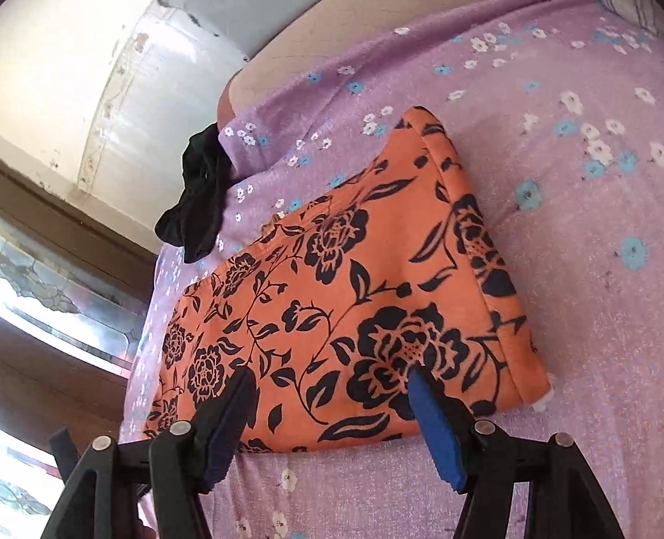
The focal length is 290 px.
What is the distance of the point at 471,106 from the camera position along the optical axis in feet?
0.827

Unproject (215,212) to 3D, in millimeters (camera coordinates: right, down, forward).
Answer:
(-253, -128, 590)

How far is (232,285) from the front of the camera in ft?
1.115

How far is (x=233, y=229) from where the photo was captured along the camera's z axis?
52.4cm

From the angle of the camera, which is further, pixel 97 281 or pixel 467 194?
pixel 97 281

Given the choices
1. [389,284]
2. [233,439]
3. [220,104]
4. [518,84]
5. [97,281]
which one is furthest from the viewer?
[97,281]

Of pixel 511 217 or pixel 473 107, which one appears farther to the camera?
pixel 473 107

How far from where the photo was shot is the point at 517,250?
160 mm

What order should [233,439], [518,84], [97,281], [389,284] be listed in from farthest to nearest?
[97,281], [518,84], [389,284], [233,439]

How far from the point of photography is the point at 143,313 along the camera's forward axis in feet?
3.540

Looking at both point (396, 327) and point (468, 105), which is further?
point (468, 105)

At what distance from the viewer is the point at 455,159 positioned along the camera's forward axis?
0.179 m

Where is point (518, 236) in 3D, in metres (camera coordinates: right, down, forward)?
(0.123, -0.024, 0.164)

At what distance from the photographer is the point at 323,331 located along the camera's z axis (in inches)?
7.84

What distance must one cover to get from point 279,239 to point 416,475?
11.06 inches

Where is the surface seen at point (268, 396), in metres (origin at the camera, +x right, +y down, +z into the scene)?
(-0.048, 0.095, 0.199)

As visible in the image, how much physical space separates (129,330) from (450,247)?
1283mm

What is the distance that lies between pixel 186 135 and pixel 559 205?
1.019 metres

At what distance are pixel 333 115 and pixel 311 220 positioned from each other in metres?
0.250

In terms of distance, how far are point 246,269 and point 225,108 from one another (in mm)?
431

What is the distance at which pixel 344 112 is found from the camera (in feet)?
1.393

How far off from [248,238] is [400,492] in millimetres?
413

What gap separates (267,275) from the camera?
0.973ft
